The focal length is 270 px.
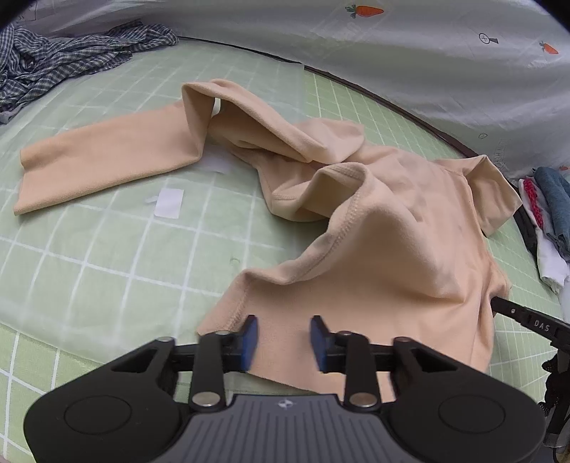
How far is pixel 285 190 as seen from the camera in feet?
0.71

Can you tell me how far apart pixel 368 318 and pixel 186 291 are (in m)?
0.13

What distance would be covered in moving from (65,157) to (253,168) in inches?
7.19

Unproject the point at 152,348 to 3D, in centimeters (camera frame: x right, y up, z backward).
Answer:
(-4.7, -3.3, -8.4)

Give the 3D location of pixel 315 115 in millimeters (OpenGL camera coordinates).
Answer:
(45, 209, -346)

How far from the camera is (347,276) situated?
176mm

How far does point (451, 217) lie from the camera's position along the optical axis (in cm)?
30.9

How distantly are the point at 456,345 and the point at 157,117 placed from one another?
0.37 metres

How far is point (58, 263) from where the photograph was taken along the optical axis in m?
0.14

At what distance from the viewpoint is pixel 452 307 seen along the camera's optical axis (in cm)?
21.3

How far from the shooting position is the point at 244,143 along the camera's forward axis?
0.745ft

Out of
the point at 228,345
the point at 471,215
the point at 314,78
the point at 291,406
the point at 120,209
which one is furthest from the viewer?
the point at 314,78

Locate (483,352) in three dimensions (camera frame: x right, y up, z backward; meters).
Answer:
(0.207, -0.097, -0.206)

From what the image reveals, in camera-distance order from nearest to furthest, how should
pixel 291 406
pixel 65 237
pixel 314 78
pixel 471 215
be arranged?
pixel 291 406 → pixel 65 237 → pixel 471 215 → pixel 314 78

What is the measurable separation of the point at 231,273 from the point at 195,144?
4.91 inches

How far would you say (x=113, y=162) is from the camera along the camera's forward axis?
0.597ft

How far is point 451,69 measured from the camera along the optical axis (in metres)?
0.39

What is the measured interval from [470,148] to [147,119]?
0.75m

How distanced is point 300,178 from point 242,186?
5.2 centimetres

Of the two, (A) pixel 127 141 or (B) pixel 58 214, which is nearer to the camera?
(B) pixel 58 214

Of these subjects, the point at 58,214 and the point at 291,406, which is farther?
the point at 58,214

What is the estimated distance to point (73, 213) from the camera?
0.15 metres

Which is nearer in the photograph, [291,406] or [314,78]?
[291,406]
